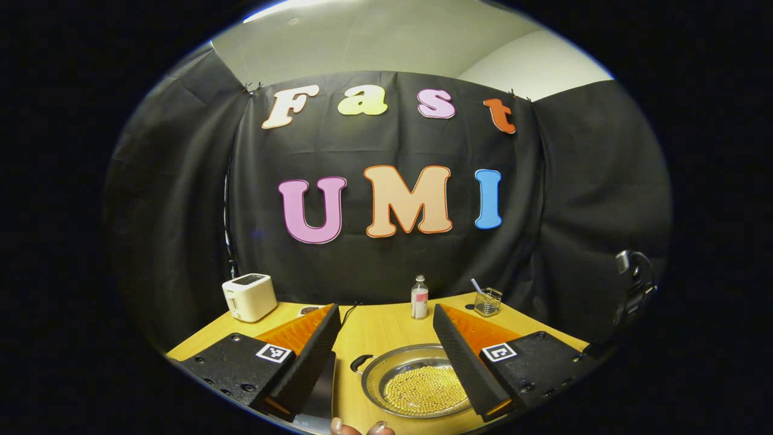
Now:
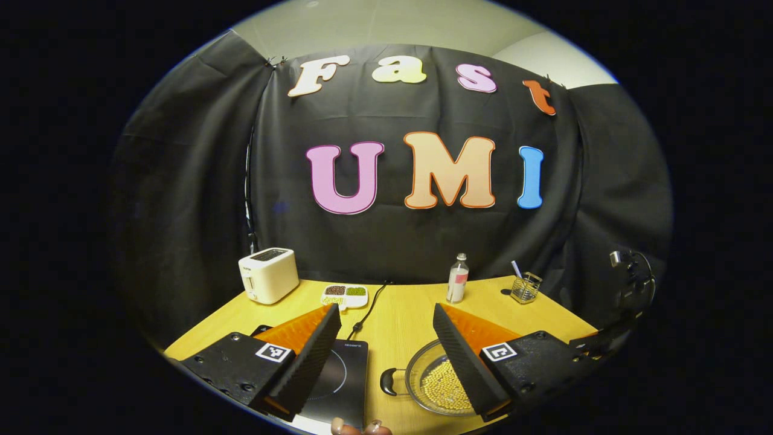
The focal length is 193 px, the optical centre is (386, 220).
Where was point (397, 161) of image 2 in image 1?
[358, 193]
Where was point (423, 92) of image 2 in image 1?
[384, 123]
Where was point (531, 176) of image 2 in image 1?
[488, 197]
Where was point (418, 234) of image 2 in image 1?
[382, 259]
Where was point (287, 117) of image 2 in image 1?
[261, 150]
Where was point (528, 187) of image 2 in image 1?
[486, 208]
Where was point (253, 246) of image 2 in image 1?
[233, 271]
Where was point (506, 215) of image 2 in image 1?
[465, 237]
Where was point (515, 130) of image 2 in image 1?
[472, 153]
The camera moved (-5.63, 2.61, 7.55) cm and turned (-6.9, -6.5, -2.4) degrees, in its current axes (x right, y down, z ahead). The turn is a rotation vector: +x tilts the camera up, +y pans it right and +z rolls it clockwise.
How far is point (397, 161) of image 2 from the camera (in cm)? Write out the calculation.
Same point in image 1: (358, 193)
Lens distortion: too large to triangulate
Depth ≈ 66.2 cm
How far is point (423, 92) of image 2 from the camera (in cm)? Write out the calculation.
Same point in image 1: (384, 123)
Lens distortion: too large to triangulate
Depth ≈ 58.8 cm
